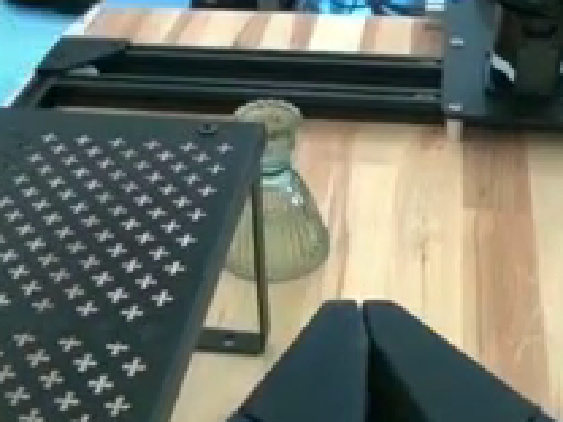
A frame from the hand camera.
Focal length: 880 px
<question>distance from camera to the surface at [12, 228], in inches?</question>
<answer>13.5 inches</answer>
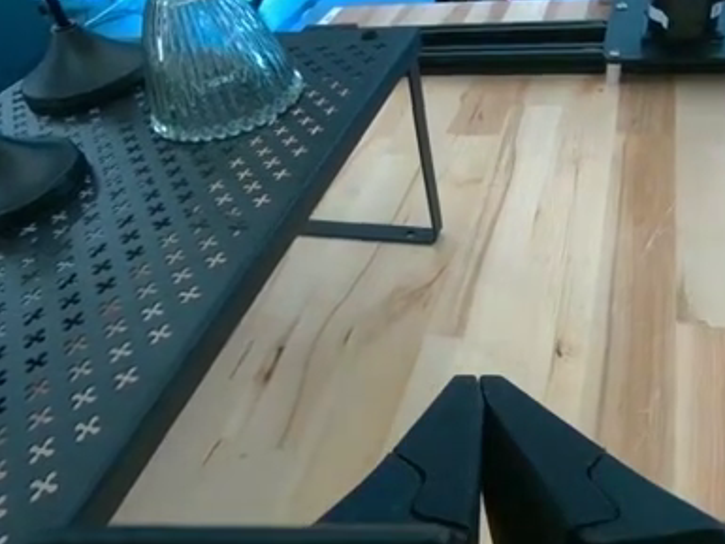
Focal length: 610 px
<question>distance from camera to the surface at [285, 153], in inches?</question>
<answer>9.8 inches</answer>
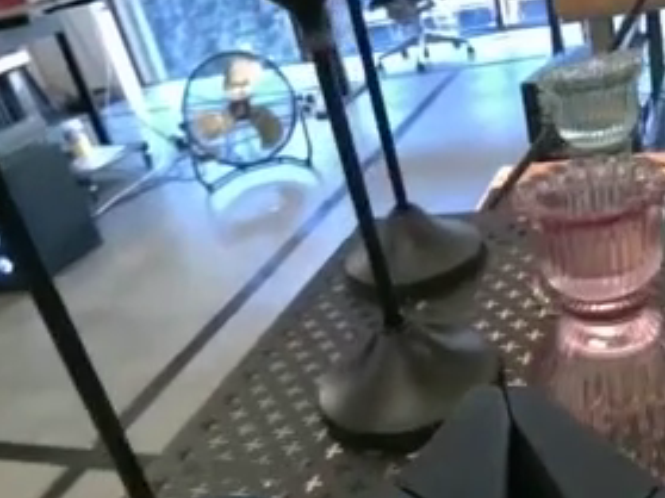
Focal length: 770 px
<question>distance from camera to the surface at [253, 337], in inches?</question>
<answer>98.2 inches</answer>
